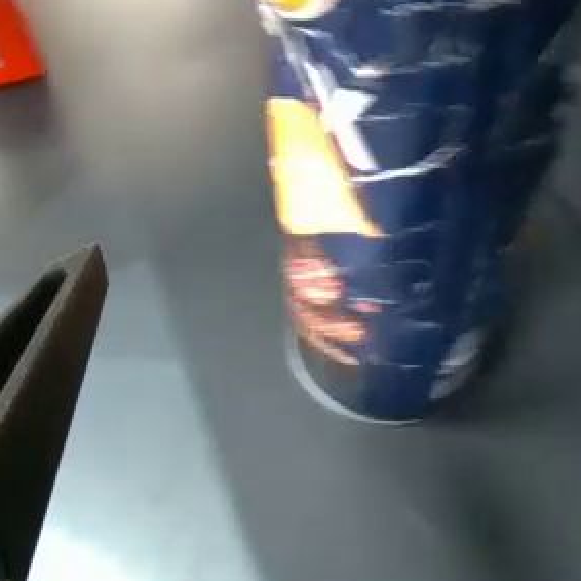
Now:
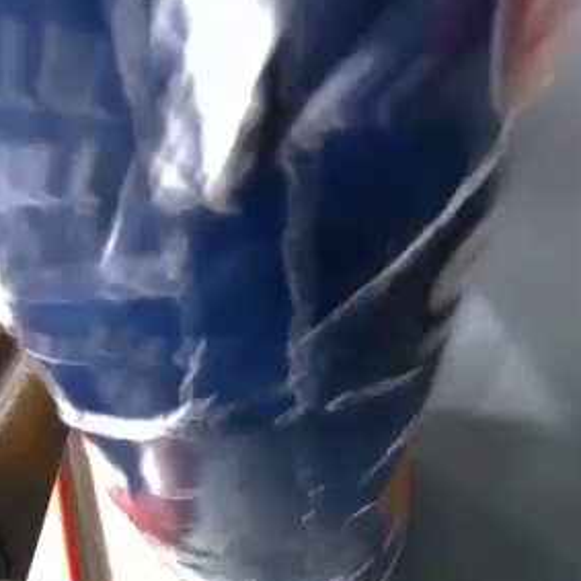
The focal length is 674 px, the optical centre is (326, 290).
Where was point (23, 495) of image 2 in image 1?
on the gripper
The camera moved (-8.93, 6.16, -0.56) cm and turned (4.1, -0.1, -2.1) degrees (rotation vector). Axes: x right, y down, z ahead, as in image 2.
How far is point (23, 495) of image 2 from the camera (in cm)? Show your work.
Match in image 1: it moves with the camera, so can't triangulate
Estimated depth ≈ 8.9 cm
